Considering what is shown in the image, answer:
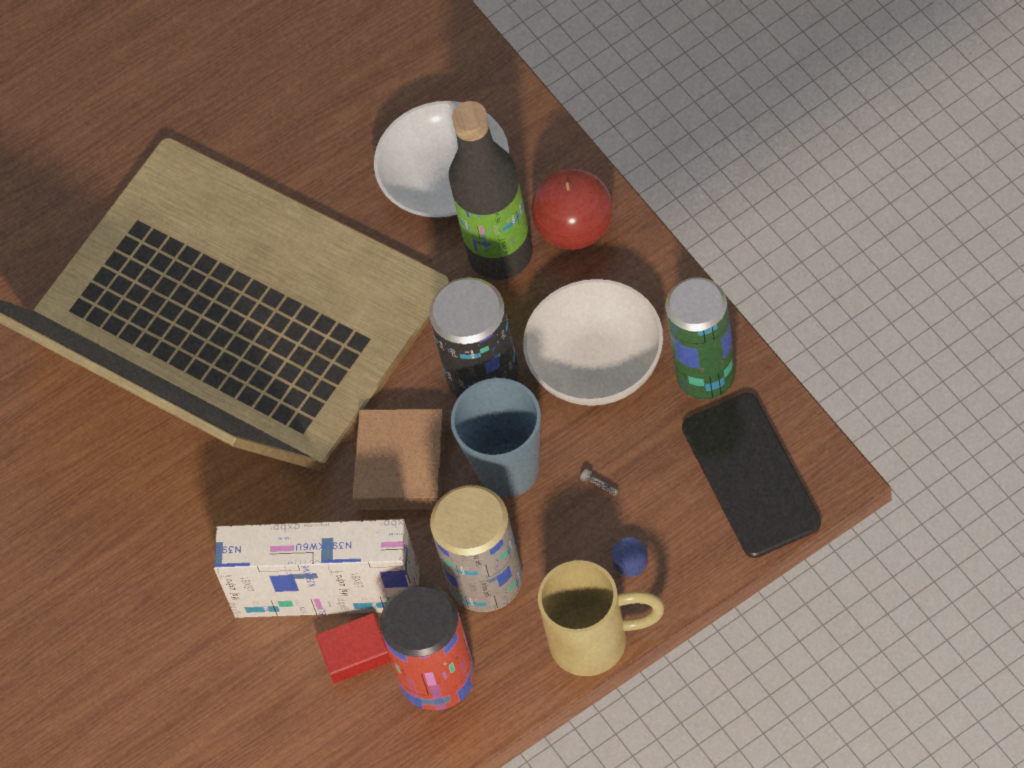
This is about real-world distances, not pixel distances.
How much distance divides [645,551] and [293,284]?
0.432 m

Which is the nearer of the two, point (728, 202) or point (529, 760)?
point (529, 760)

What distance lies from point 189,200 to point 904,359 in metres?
1.148

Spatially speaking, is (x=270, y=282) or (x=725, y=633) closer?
(x=270, y=282)

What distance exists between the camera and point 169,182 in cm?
334.3

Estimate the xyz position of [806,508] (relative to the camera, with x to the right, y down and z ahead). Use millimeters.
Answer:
(256, 108, 3112)

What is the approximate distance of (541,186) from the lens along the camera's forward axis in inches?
127.62

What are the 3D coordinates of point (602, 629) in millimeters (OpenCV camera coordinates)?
(76, 206, 3000)

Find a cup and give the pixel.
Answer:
(499,434)

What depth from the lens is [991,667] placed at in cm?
398.4

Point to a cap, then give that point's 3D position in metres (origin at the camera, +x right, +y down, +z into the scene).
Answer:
[629,557], at (0.102, 0.150, 3.099)

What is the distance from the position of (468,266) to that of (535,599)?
1.132 ft

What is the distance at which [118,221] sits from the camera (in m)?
3.329

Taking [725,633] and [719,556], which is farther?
[725,633]

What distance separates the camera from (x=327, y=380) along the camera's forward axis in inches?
126.88

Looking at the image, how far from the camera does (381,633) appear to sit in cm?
308.7

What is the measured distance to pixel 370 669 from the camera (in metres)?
3.092

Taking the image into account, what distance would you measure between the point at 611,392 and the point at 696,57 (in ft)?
4.264

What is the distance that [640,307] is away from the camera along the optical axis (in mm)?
3205
